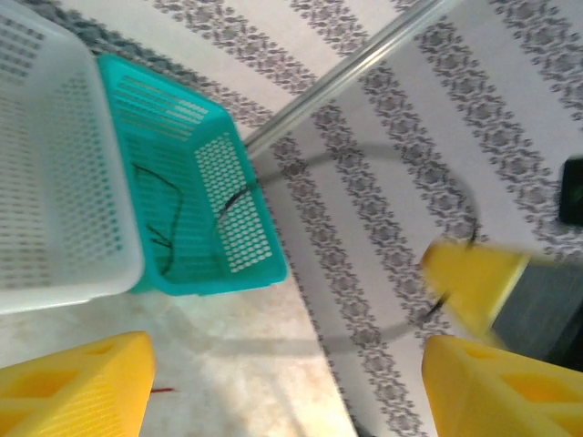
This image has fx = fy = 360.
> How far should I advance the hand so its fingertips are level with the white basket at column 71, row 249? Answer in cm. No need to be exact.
About 27cm.
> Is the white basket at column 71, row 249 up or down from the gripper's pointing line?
Down.
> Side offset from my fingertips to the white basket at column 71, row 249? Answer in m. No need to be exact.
Left 0.24m.
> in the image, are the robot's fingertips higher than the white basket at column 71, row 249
No.
